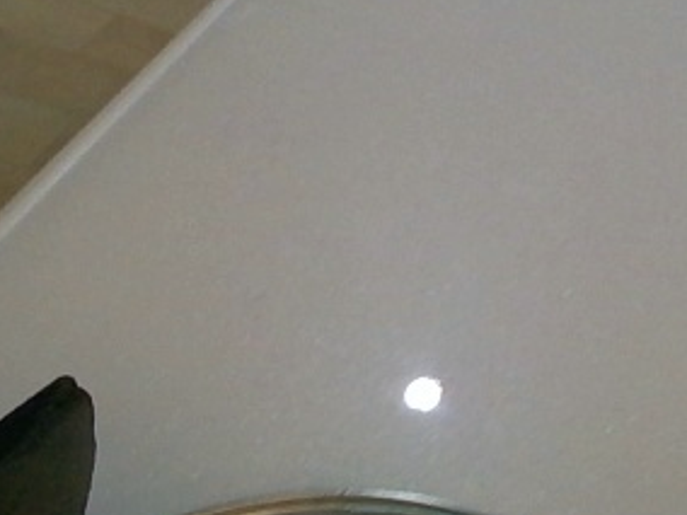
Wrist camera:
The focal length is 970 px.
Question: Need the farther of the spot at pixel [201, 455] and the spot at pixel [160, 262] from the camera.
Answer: the spot at pixel [160, 262]

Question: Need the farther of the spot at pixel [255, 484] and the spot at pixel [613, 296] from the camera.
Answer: the spot at pixel [613, 296]

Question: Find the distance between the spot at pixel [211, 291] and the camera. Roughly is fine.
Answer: 32 centimeters

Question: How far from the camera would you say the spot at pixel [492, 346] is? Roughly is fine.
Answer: 31 centimeters

